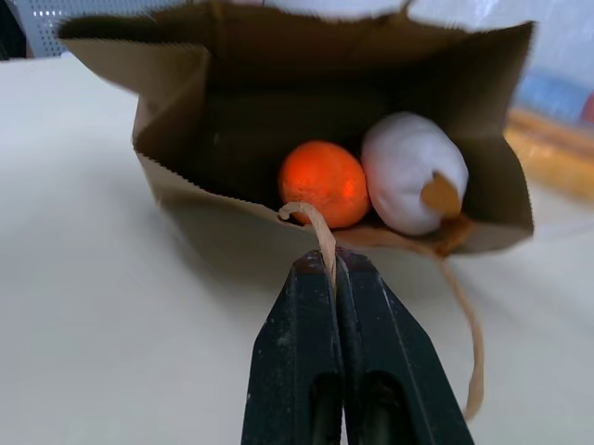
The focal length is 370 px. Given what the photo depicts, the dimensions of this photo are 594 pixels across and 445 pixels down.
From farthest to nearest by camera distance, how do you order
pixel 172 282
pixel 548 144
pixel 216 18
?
pixel 548 144 → pixel 172 282 → pixel 216 18

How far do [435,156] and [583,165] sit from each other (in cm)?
25.5

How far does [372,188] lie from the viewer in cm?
20.9

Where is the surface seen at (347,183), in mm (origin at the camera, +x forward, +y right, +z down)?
(206, 31, -22)

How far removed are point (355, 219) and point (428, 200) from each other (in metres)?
0.044

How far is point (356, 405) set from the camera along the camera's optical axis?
0.197ft

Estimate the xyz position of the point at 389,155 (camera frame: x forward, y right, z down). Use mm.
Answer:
(199, 53, -37)

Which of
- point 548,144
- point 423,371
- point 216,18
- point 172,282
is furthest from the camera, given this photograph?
point 548,144

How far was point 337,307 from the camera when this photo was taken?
72 millimetres

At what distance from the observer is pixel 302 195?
0.205m

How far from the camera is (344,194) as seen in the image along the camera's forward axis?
206 mm

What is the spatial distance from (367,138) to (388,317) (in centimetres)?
17.0

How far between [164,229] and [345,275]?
0.193 m

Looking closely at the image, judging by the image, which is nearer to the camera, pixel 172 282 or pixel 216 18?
pixel 216 18

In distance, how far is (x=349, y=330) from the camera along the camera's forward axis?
6.7 centimetres

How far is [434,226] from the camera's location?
19.9cm

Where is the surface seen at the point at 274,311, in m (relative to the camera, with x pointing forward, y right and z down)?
(0.070, -0.003, 0.017)

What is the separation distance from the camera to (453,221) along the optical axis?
194mm

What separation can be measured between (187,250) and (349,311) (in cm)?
18.1

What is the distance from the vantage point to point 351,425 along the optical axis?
2.39 inches

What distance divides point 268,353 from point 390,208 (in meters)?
0.154

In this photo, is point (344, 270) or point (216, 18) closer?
point (344, 270)

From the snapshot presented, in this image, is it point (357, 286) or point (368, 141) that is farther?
point (368, 141)
